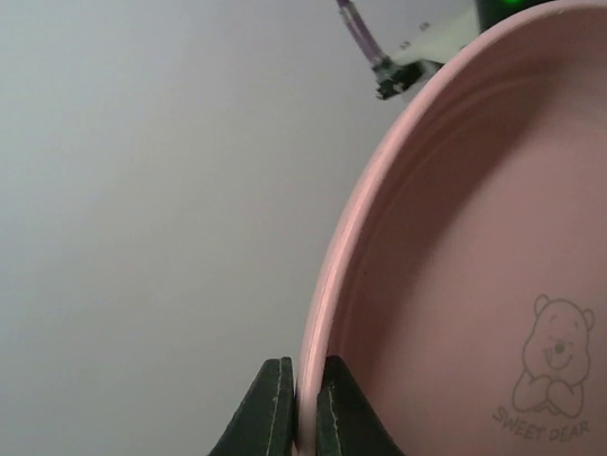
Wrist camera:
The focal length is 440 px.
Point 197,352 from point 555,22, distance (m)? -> 0.622m
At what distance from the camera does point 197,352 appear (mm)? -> 643mm
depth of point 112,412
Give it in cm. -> 62.4cm
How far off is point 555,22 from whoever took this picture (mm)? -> 108mm
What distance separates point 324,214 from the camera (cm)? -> 66.2cm
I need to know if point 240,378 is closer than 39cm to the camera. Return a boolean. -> False
